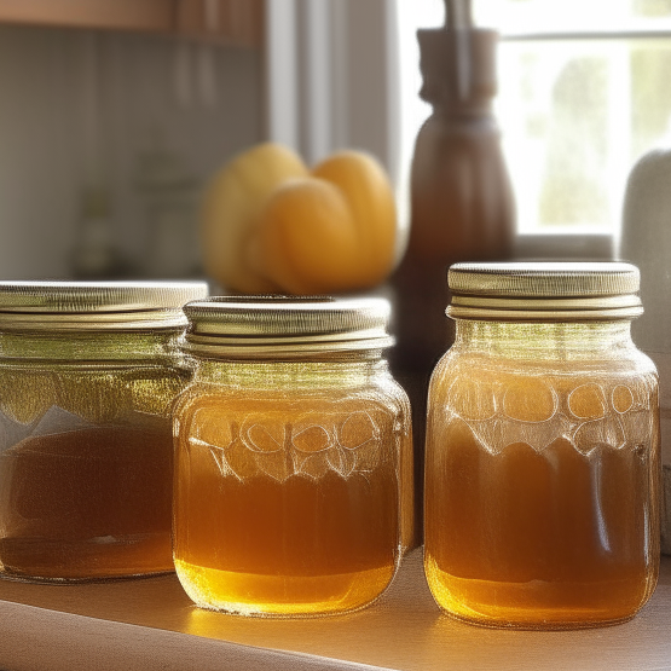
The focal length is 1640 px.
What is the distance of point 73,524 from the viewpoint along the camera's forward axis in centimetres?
85

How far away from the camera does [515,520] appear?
28.9 inches

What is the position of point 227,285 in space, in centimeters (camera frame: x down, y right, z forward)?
(-4, -8, 120)

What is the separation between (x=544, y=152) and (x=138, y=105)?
55cm

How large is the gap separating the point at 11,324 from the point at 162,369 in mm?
81

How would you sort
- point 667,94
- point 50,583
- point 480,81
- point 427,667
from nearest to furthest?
point 427,667 < point 50,583 < point 480,81 < point 667,94

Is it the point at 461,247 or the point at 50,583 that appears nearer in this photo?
the point at 50,583

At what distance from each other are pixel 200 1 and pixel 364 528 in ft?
3.11

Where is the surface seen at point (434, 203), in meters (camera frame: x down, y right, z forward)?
(-0.08, 0.06, 1.05)

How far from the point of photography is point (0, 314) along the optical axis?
0.85m

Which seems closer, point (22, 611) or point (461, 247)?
point (22, 611)

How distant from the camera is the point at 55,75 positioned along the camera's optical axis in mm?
1814

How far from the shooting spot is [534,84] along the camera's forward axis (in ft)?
4.86

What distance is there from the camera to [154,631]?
0.71 meters

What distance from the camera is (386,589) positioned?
32.3 inches

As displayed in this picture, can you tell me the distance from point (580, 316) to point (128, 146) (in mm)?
1177

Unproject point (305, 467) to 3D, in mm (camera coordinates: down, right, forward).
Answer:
(59, -14, 746)

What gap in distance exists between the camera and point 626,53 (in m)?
1.43

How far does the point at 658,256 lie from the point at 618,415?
0.80ft

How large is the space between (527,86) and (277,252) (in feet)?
1.58

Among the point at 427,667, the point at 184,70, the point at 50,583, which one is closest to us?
the point at 427,667

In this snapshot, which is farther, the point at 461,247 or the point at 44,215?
the point at 44,215

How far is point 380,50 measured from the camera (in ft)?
5.30
